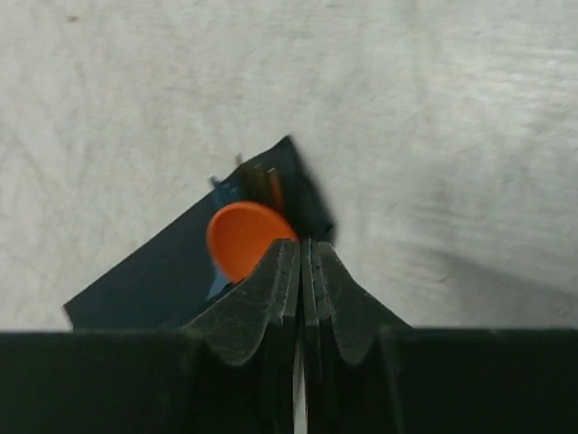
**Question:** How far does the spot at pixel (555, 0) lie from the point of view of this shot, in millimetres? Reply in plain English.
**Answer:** Seen from the camera, the spot at pixel (555, 0) lies at a depth of 139 millimetres.

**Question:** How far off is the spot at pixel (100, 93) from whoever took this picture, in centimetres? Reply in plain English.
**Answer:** Relative to the camera, the spot at pixel (100, 93) sits at a depth of 28.3 centimetres.

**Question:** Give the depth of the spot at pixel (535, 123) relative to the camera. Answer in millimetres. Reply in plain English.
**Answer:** The spot at pixel (535, 123) lies at roughly 147 millimetres from the camera.

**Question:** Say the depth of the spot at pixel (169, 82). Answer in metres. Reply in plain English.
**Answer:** The distance between the lens and the spot at pixel (169, 82) is 0.246 metres.

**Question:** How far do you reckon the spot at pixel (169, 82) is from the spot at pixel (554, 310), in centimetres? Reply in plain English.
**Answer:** A straight line from the spot at pixel (169, 82) to the spot at pixel (554, 310) would be 19.5 centimetres long.

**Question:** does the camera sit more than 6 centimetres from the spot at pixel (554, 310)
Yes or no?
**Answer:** Yes.

